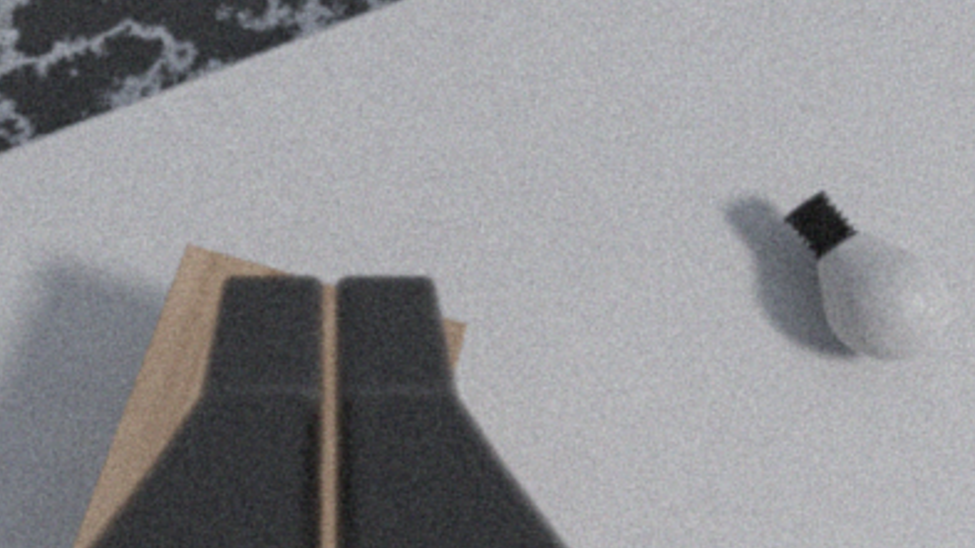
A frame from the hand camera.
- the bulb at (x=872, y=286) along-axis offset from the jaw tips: 118 millimetres
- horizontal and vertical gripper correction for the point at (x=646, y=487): right 68 millimetres, down 91 millimetres
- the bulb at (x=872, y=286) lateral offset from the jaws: right 115 millimetres
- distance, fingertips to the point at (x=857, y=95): 221 millimetres
